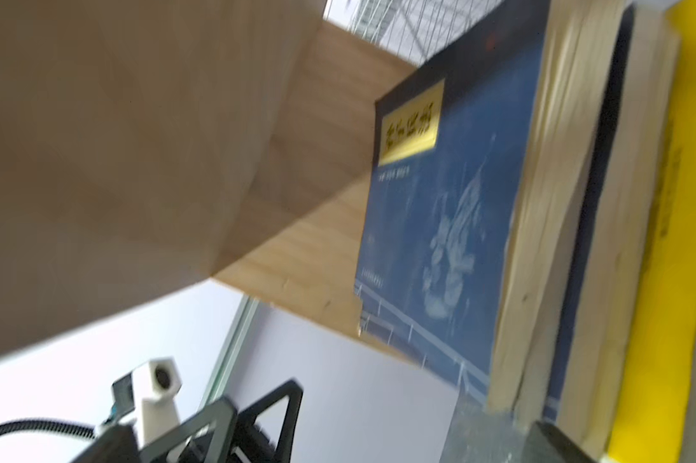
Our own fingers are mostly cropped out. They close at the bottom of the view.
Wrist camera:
* **axial distance tip to the navy book seen at (455, 115) (inches):** 5.1
* **the small yellow label seen at (408, 126) depth along approach from the jaw tips (inches):** 7.4
* **the small yellow label seen at (408, 126) offset from gripper (L/R) (inches; positive means right):** 2.1
